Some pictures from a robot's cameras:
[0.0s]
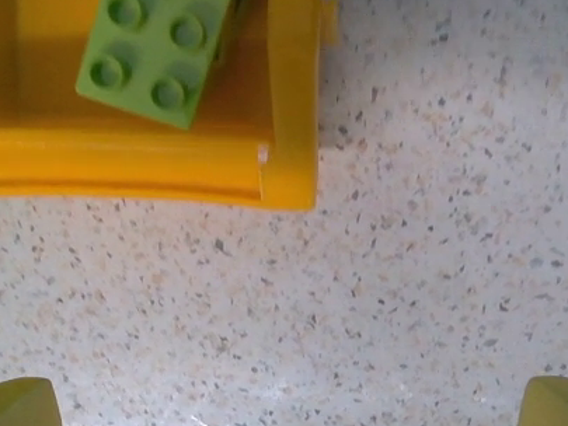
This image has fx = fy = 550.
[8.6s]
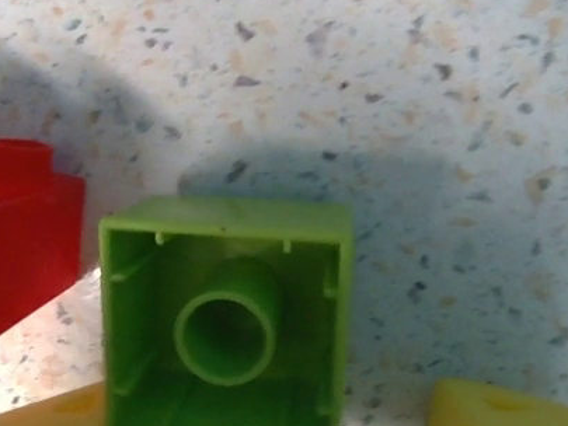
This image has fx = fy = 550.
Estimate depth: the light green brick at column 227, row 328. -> ~8.7 centimeters
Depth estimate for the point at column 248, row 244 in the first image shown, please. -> ~19.4 centimeters
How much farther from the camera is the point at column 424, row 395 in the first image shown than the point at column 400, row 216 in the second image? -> 10.5 centimeters
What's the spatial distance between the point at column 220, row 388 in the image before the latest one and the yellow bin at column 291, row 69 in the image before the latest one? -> ~13.3 centimeters
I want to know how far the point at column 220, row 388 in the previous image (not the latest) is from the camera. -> ~20.4 centimeters
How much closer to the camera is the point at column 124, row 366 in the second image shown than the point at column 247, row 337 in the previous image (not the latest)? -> 12.3 centimeters
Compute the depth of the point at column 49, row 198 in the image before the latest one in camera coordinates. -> ~20.2 centimeters
